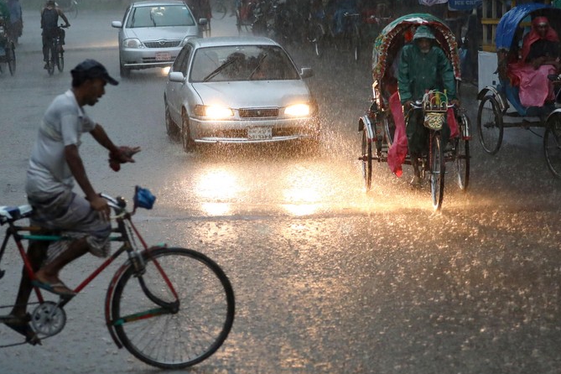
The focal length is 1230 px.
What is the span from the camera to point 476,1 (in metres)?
25.8

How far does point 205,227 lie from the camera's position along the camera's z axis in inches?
412

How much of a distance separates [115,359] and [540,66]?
9.55m

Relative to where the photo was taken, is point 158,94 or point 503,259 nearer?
point 503,259

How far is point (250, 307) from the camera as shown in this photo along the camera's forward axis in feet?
25.1

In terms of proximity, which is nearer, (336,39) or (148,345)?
(148,345)

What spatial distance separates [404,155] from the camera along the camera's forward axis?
12.0 metres

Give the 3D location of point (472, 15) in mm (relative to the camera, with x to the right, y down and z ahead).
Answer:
(4030, -3599, 25799)

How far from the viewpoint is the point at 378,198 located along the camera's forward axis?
11.9 m

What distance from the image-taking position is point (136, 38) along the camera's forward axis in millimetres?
28412

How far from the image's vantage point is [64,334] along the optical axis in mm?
7134

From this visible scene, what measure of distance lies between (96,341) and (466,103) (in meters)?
15.4

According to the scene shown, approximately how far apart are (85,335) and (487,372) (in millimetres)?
2334

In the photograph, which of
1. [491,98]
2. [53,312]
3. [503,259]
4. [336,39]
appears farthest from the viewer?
[336,39]

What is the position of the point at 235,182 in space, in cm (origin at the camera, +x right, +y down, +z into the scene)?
(-48, -5, 1317)

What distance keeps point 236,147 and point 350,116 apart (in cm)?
400

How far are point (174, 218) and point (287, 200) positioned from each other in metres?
1.38

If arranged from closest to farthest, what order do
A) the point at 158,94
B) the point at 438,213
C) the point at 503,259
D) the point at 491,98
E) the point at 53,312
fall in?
1. the point at 53,312
2. the point at 503,259
3. the point at 438,213
4. the point at 491,98
5. the point at 158,94

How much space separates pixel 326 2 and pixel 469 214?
30.0m

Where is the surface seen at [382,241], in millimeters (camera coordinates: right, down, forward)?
(802, 430, 9673)

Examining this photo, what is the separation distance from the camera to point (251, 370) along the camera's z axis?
6328mm

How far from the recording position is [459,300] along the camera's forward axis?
772 centimetres

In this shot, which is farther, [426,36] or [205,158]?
[205,158]
